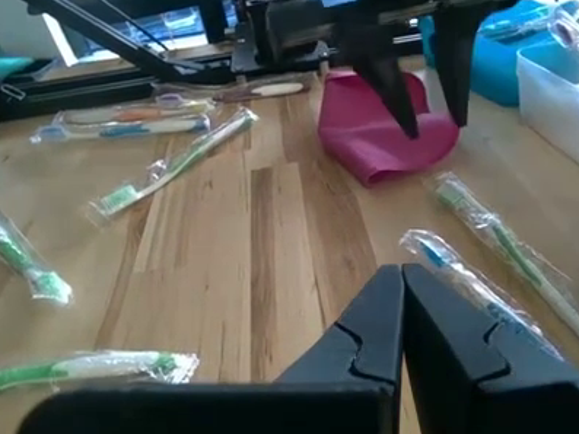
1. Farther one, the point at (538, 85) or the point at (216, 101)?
point at (216, 101)
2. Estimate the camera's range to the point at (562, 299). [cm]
26.4
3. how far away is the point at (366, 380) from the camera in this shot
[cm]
5.8
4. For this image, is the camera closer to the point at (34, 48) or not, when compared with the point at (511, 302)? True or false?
false
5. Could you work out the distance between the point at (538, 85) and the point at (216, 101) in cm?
35.7
